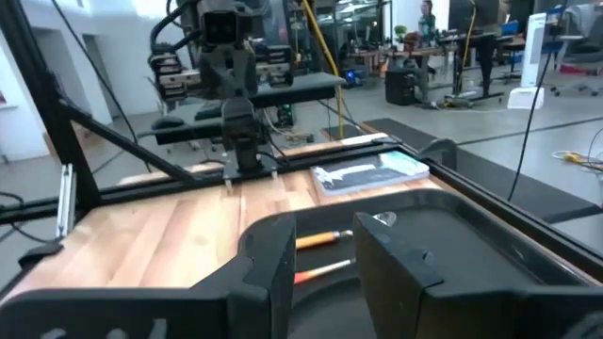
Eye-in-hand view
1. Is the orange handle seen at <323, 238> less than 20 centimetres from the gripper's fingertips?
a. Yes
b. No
b.
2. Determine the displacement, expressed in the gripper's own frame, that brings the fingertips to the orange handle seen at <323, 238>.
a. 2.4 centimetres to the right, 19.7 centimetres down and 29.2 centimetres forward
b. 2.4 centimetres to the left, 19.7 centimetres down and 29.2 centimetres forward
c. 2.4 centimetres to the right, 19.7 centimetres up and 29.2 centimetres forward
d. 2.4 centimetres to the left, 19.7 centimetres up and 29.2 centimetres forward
a.
